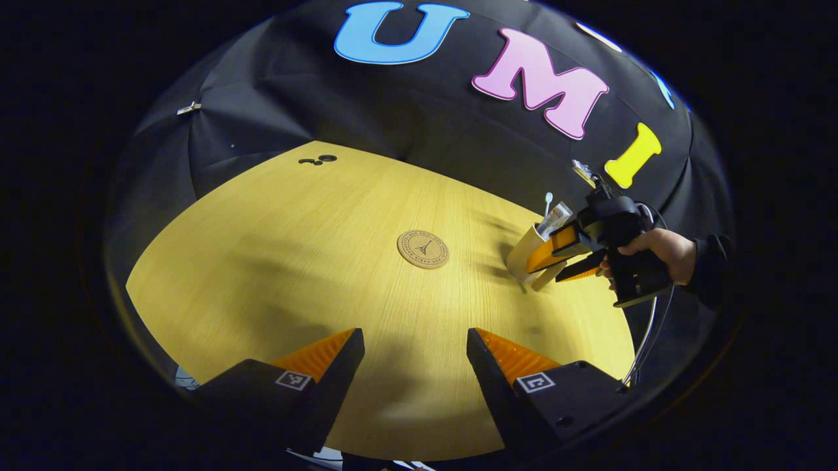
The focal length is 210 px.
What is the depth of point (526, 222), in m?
0.58
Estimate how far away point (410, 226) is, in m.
0.39
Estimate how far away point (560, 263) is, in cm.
28.7
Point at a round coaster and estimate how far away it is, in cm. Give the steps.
Location: (423, 249)
Opposite edges: (398, 241), (448, 257)
Span in pixels = √((448 - 398)² + (257 - 241)²) = 52 px
Real span ≈ 9.0 cm
Distance from the camera = focal length · real span / span in pixels = 210 · 9.0 / 52 = 36.3 cm
